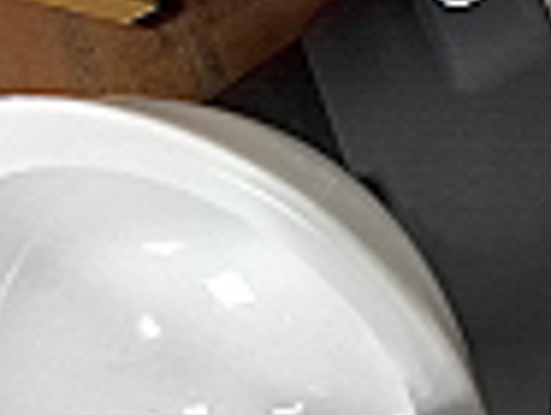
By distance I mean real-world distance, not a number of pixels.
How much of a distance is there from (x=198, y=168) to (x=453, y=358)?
0.074 meters

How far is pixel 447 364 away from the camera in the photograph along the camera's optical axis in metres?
0.119

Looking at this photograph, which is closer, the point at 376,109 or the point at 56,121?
the point at 56,121

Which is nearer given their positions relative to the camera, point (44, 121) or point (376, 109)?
point (44, 121)

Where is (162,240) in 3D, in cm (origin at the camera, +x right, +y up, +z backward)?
(-3.2, -0.9, -16.0)

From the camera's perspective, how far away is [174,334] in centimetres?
16.9

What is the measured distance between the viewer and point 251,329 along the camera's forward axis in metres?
0.161

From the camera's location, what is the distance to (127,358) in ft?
0.567

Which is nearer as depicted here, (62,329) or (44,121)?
(44,121)

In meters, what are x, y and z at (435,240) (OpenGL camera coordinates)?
(0.143, -0.029, -0.466)

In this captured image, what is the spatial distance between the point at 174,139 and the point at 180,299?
58 mm

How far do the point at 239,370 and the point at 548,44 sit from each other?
382 mm

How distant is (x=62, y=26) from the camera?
1.172 m

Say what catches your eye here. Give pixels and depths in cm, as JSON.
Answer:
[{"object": "white bowl", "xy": [139, 323], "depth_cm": 17.1}]

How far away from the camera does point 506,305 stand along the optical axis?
0.426 meters

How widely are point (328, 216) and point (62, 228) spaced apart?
3.26 inches

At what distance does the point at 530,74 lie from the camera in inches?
16.37

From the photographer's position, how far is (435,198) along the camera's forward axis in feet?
1.530
